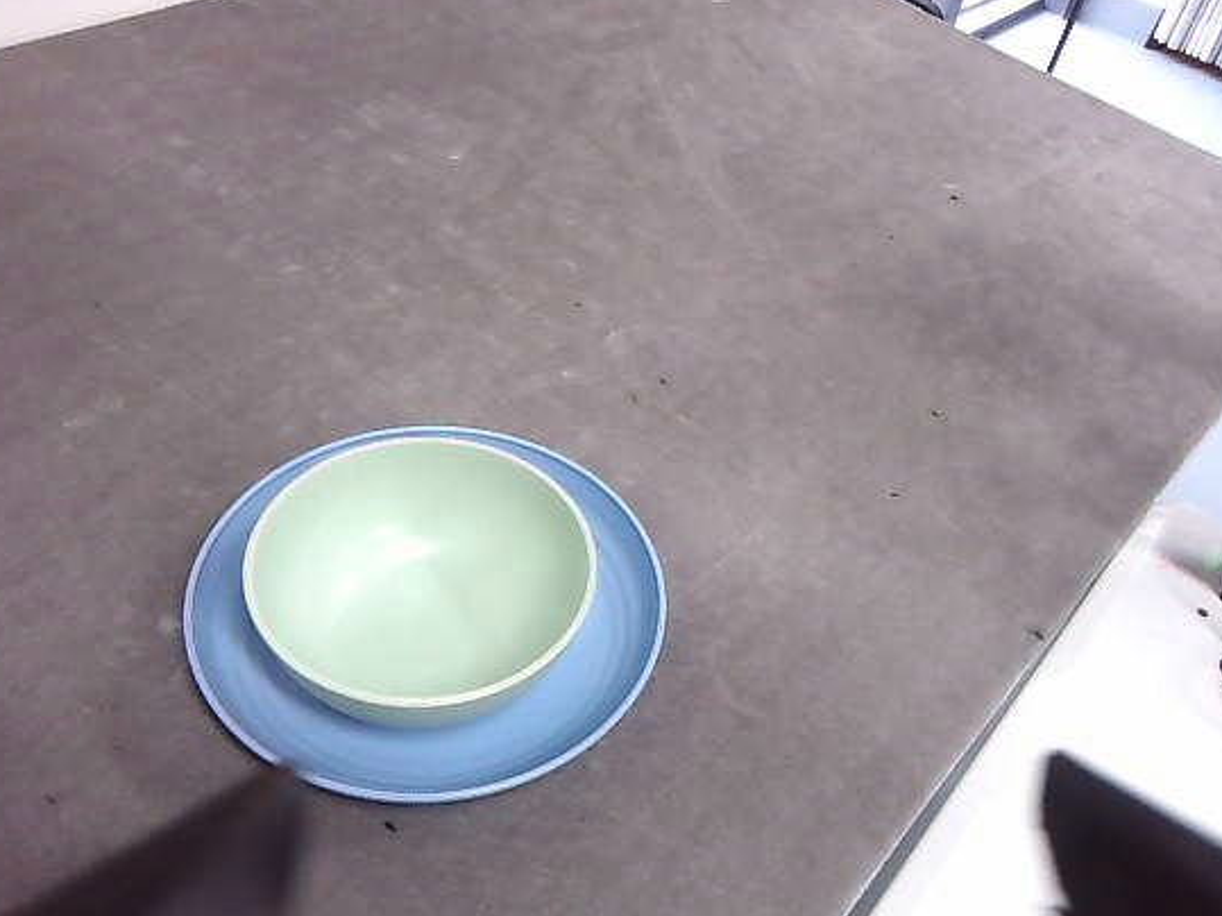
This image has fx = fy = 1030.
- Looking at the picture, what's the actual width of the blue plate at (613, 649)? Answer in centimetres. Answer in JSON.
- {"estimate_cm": 20.8}
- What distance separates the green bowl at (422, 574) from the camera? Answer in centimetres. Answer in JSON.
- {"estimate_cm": 47.6}
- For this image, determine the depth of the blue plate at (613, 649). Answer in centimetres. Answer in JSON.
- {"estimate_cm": 46.0}
